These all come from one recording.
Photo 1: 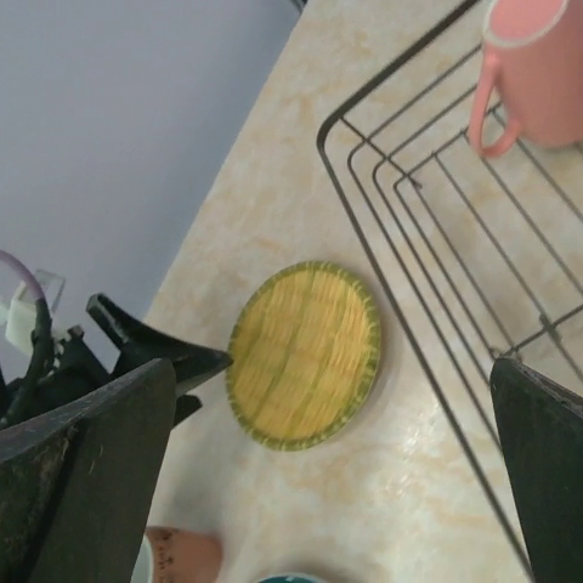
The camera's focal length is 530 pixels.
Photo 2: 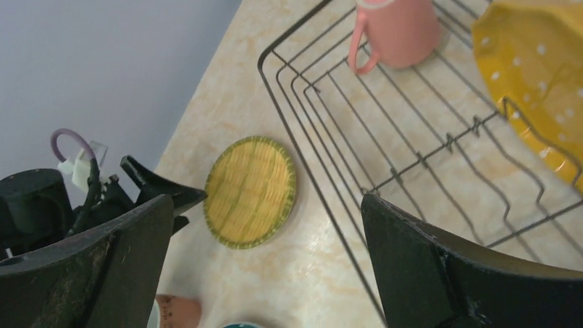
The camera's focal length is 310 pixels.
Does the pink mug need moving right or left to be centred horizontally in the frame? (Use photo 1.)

left

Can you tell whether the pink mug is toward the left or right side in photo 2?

right

